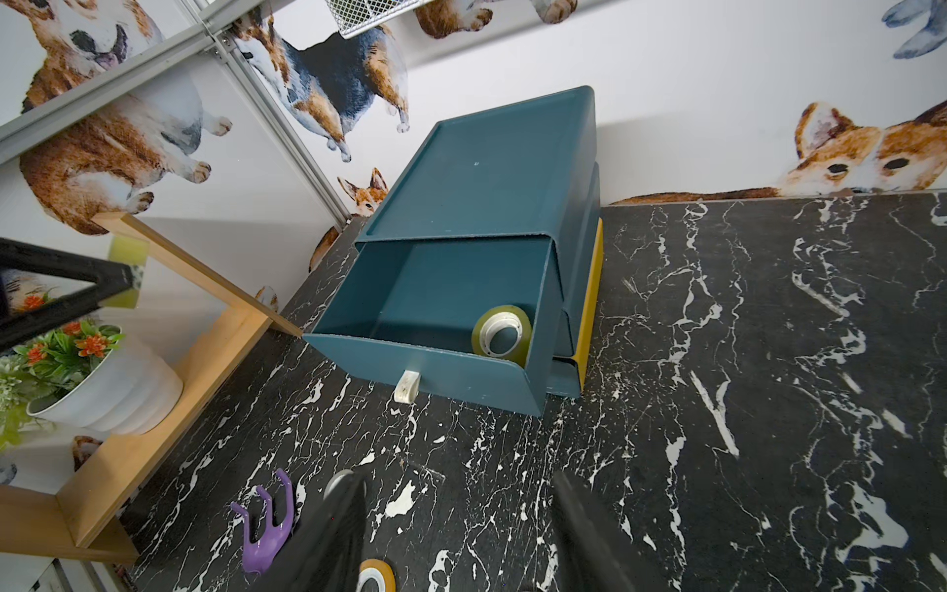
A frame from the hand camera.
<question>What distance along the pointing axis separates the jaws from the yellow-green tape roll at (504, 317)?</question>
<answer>6.6 in.</answer>
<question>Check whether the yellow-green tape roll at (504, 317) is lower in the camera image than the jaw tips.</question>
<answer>No.</answer>
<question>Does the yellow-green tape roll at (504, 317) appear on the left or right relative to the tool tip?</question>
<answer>Right.</answer>
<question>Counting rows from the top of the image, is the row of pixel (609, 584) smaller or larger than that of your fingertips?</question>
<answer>Larger.</answer>
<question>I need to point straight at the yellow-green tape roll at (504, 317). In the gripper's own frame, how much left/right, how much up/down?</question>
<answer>Right by 1.3 in / down by 1.6 in.</answer>
